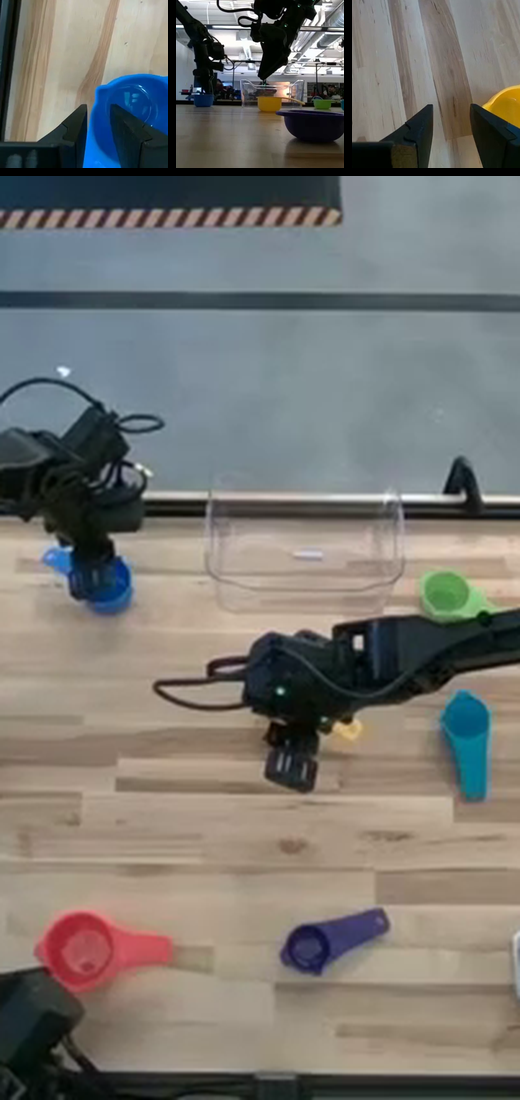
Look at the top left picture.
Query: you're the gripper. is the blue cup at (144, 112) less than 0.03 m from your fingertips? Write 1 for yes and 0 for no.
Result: 0
